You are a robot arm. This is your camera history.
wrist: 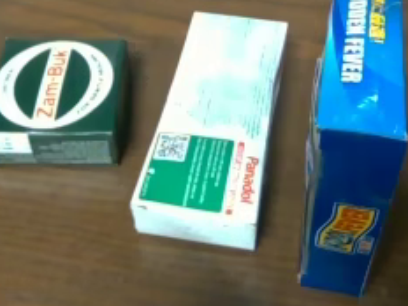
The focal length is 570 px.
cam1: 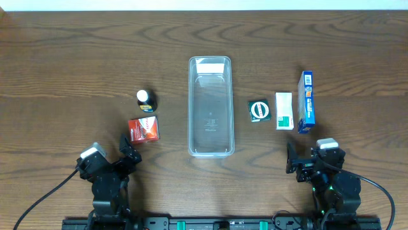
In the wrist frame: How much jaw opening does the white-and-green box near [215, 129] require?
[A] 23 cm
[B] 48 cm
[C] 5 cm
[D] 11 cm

[C]

